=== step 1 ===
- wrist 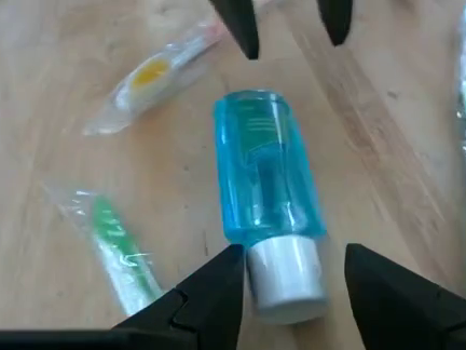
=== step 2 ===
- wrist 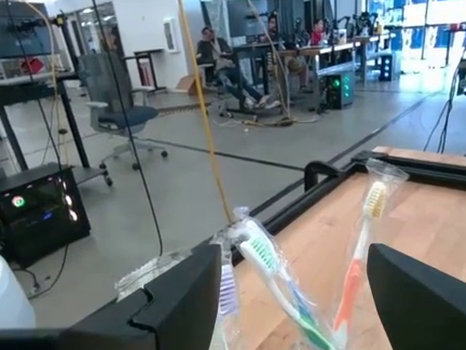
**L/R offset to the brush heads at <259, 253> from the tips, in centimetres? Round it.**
left by 1 cm

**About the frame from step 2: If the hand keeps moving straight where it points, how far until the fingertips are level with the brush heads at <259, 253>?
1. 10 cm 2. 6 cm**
1

